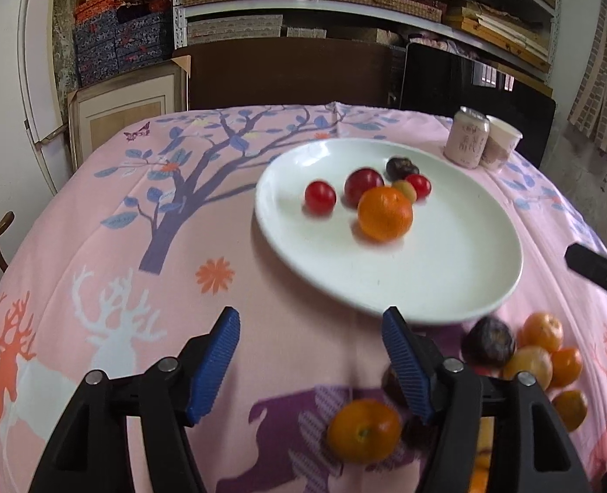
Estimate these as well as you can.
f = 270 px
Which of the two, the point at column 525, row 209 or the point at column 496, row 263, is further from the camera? point at column 525, row 209
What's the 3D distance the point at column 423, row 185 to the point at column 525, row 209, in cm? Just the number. 19.2
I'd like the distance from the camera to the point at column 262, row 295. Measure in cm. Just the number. 18.8
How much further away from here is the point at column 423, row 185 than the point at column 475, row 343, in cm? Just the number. 11.4
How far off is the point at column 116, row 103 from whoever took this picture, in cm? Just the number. 80.9
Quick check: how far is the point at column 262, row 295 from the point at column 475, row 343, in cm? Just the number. 15.3
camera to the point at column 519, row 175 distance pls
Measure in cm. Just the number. 35.6
